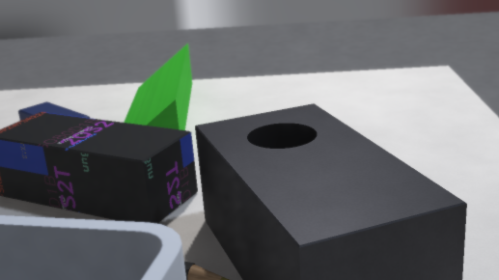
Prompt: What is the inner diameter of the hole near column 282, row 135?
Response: 3.0 cm

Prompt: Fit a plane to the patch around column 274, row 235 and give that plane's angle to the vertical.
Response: 0°

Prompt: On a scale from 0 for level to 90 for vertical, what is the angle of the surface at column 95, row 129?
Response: 0°

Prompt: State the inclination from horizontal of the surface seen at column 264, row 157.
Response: 0°

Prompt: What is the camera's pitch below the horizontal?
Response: 22°

